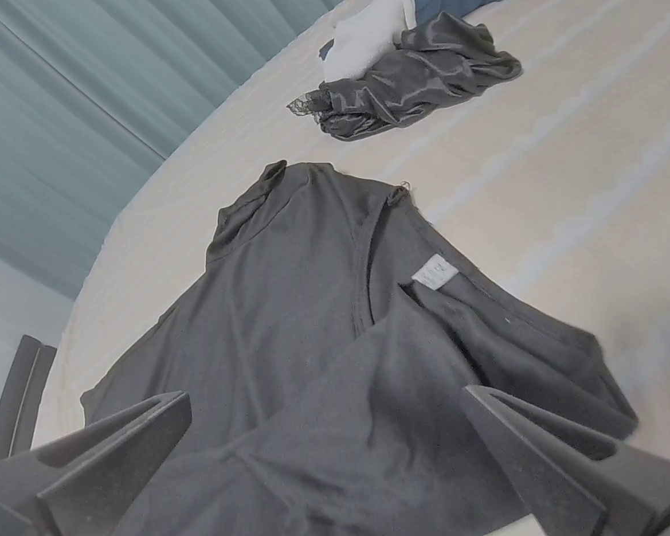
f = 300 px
[request] i need the depth for the surface at (x=65, y=235)
I need it in centimetres. Just the number.
[reply] 161.9
[request] Estimate, in the real 3D scene, the distance from the surface at (x=254, y=109) to the surface at (x=227, y=273). I need it in centimetres. Just the number.
[reply] 56.4
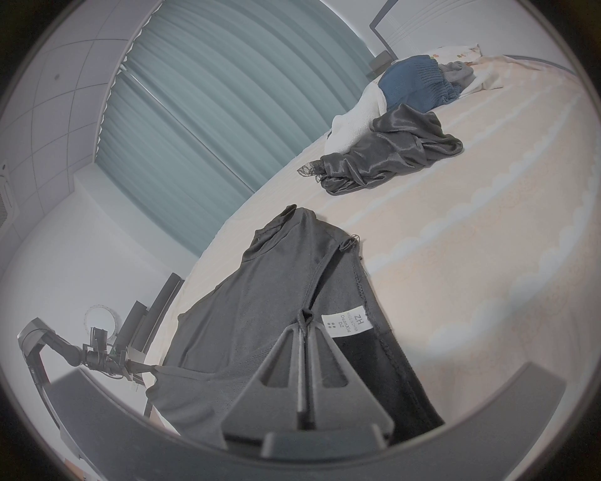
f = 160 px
[request] i need the depth for the surface at (x=186, y=221)
I need it in centimetres. Just the number.
[reply] 201.1
[request] Estimate, in the real 3D scene, the distance from the surface at (x=427, y=323) to the surface at (x=362, y=187). I need it in centimetres. Just the number.
[reply] 19.8
